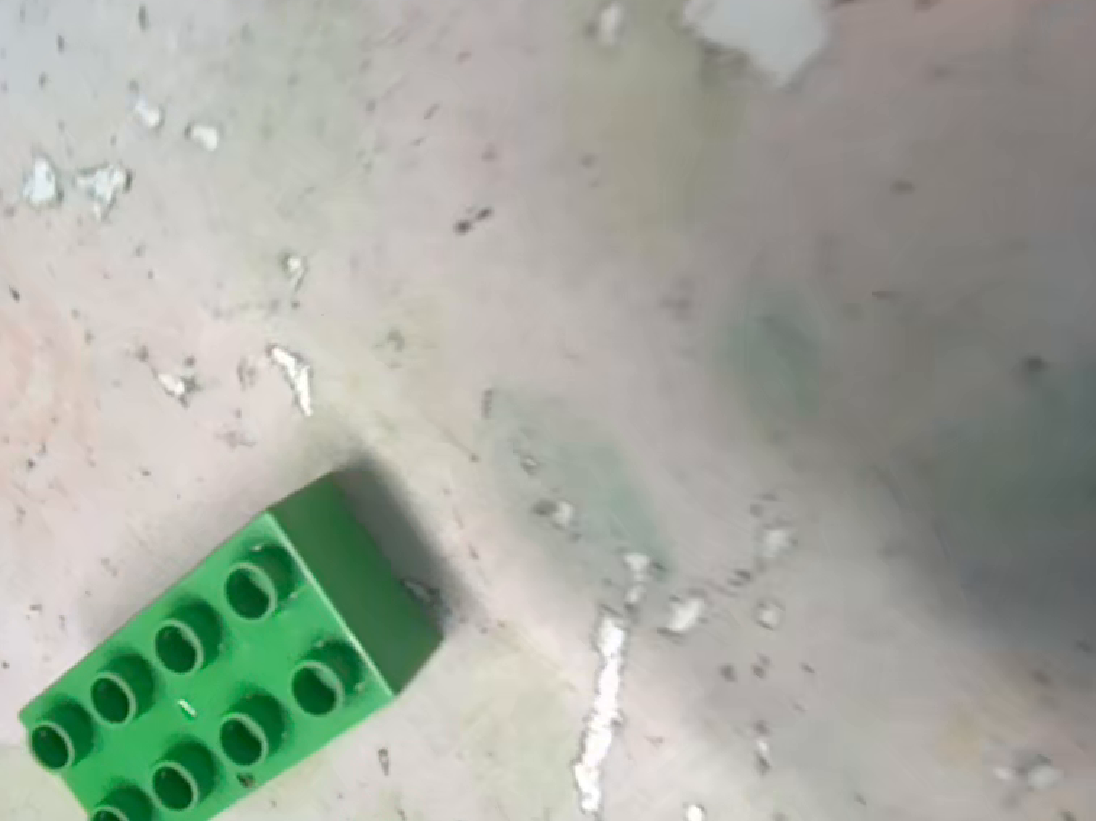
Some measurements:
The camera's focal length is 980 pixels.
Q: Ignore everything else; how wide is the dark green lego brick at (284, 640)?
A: 31 mm
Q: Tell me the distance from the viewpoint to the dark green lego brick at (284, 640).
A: 146 mm
